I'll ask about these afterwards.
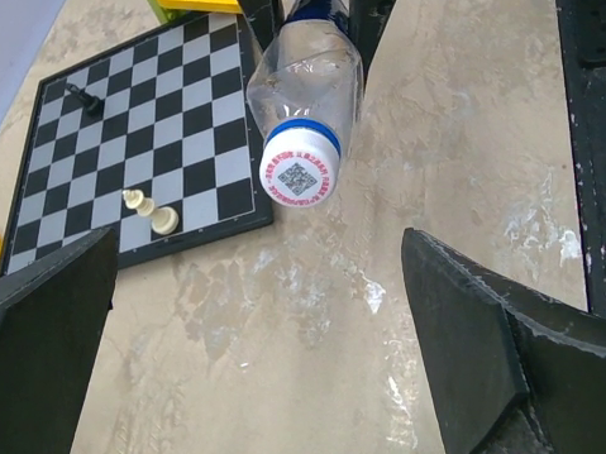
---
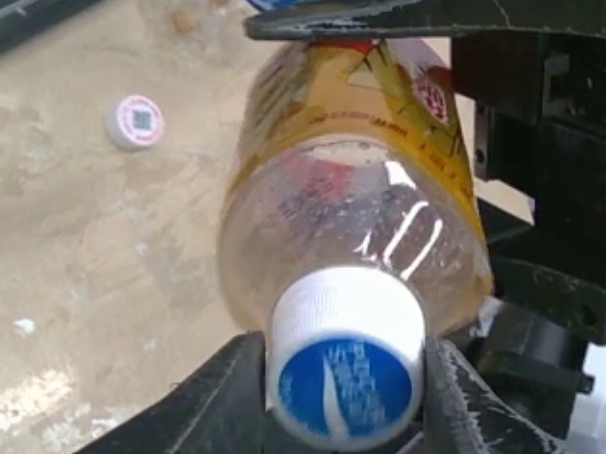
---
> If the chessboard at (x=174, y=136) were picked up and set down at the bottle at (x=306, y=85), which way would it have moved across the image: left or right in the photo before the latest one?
Right.
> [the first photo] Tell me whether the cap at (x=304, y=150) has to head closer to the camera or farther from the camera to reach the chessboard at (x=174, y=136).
Farther.
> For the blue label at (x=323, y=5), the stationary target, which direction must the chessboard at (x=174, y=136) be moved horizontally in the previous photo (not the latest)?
Right.
